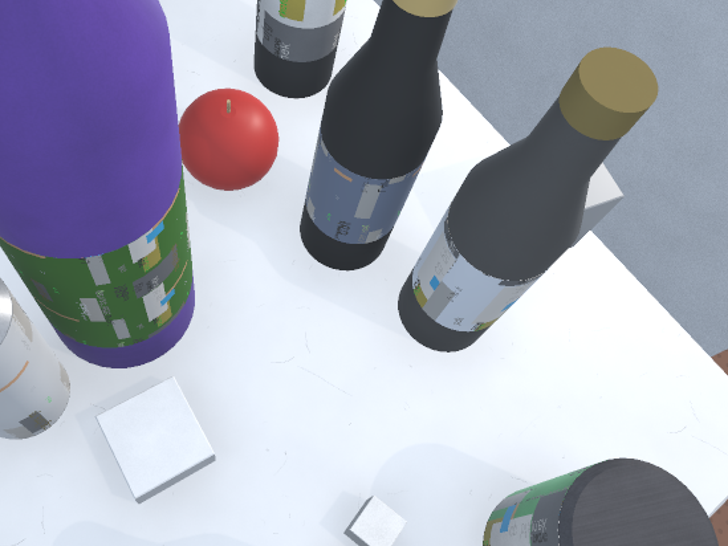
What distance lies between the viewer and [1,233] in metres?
0.270

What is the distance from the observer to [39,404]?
1.170ft

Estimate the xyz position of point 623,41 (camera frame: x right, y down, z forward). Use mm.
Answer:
(302, -270, 845)

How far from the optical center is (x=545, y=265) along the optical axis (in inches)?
13.64

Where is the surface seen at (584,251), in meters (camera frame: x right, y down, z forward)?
(0.154, -0.015, 0.510)

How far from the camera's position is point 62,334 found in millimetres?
381

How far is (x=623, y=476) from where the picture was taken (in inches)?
13.00

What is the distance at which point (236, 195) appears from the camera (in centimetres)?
47.9

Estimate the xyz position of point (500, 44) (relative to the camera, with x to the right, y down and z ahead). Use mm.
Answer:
(190, -321, 1003)

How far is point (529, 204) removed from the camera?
313mm

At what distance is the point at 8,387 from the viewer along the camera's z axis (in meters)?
0.314

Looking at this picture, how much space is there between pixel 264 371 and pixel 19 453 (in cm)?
14.6

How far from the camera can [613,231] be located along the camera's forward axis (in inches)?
40.37
